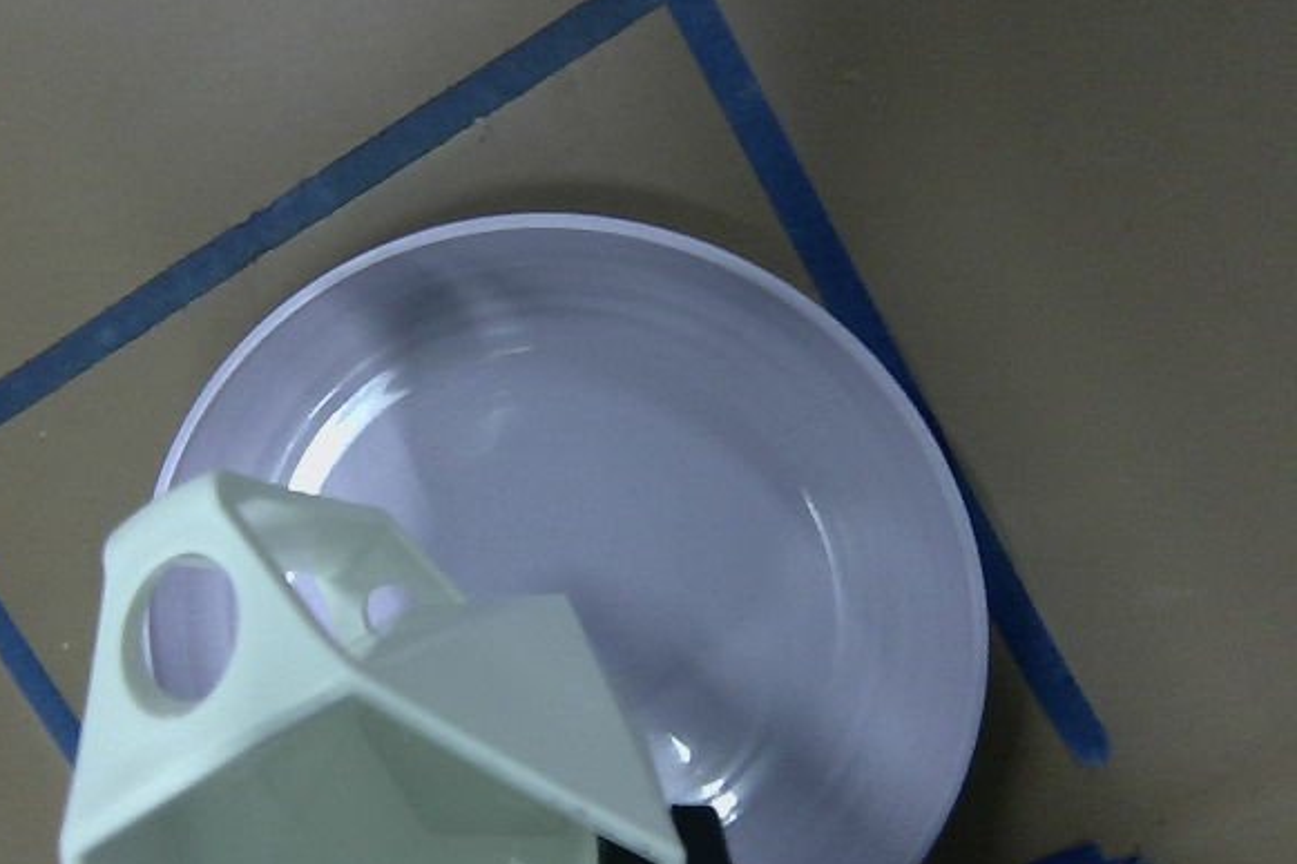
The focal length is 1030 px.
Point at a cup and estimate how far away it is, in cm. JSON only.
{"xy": [349, 809], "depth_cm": 20.4}
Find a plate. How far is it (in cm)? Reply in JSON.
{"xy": [762, 507], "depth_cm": 24.9}
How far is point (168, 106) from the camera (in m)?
0.251
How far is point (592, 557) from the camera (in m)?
0.257
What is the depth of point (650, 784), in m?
0.159
